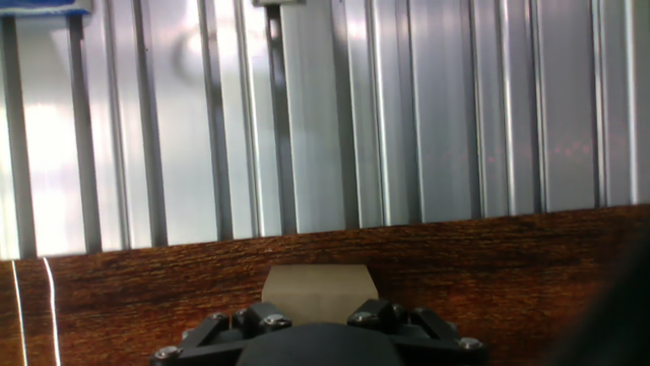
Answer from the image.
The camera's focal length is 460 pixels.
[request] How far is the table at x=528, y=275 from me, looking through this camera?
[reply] 29.4cm or so.
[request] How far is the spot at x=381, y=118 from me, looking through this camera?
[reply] 28.9cm or so.
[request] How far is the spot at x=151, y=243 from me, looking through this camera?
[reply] 28.5cm or so.
